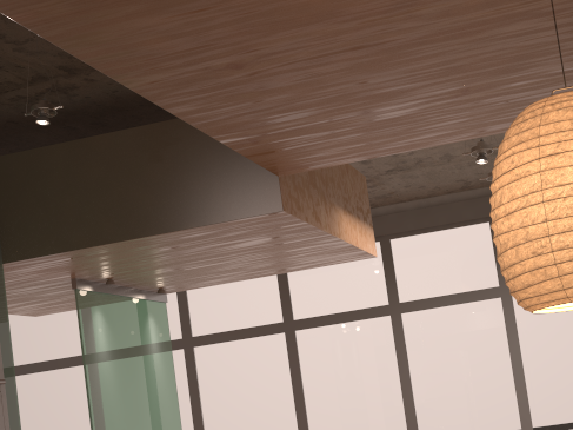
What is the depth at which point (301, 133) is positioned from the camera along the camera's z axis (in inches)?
176

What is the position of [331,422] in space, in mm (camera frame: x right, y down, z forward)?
(407, 1903, 9434)

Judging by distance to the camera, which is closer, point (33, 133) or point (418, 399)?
point (33, 133)

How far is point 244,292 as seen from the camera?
9862mm

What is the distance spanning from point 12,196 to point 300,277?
442cm

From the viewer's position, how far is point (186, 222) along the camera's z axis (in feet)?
17.5

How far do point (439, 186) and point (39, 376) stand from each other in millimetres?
4406

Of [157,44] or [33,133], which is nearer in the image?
[157,44]

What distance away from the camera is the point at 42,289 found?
262 inches

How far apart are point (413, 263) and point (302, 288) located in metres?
1.07

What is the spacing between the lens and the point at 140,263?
6158mm

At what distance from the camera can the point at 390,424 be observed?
30.4 feet

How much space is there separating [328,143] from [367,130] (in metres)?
0.22

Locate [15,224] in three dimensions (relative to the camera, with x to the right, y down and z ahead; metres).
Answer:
(-1.42, 0.06, 5.62)

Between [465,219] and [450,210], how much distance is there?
0.16m

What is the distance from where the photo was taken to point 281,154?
479 cm

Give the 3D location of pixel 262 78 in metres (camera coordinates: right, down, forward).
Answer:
(-0.08, -0.47, 3.71)

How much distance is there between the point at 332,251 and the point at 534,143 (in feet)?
15.1

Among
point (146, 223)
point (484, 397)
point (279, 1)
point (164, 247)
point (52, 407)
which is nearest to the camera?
point (279, 1)

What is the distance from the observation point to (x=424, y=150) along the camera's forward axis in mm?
7638

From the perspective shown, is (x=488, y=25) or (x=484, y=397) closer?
(x=488, y=25)

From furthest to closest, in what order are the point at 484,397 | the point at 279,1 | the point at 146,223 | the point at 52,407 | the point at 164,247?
the point at 52,407, the point at 484,397, the point at 164,247, the point at 146,223, the point at 279,1

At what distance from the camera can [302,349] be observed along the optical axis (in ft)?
31.5
